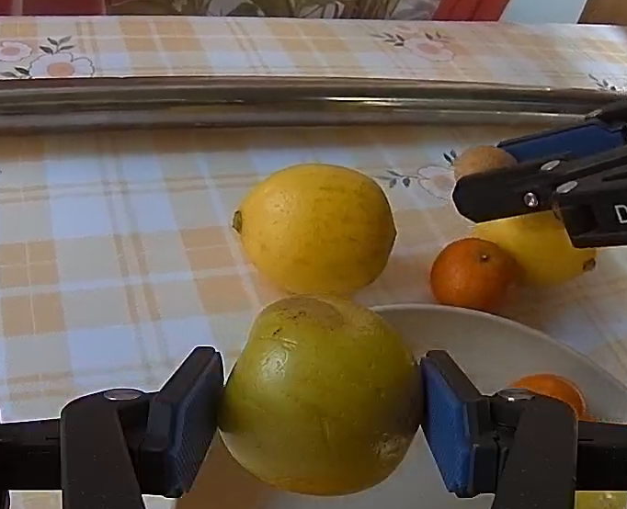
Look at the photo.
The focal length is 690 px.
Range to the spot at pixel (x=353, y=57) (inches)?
approx. 18.1 inches

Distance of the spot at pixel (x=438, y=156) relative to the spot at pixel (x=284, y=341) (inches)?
approx. 11.3 inches

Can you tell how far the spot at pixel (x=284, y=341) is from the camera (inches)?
approx. 5.0 inches

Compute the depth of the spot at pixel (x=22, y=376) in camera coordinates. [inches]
approx. 9.2 inches

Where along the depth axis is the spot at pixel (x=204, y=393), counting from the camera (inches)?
approx. 5.0 inches

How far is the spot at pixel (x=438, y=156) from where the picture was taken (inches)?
approx. 15.5 inches

